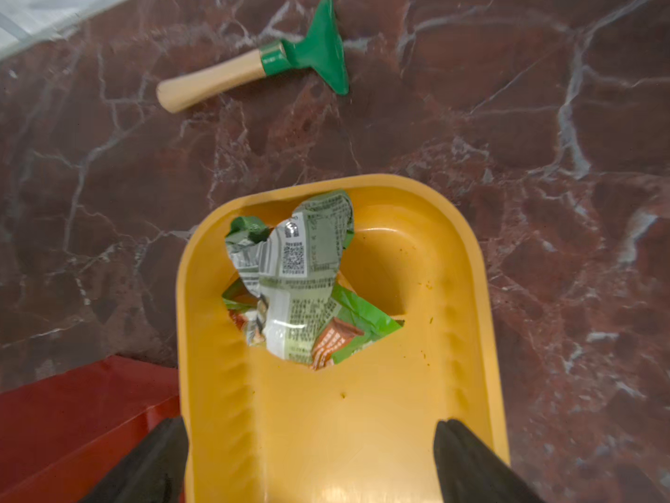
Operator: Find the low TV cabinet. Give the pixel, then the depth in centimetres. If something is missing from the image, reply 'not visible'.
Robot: not visible
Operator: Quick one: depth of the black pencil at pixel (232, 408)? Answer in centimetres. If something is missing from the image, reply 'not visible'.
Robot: not visible
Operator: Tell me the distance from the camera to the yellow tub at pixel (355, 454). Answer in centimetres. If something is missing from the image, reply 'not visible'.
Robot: 21.0 centimeters or so.
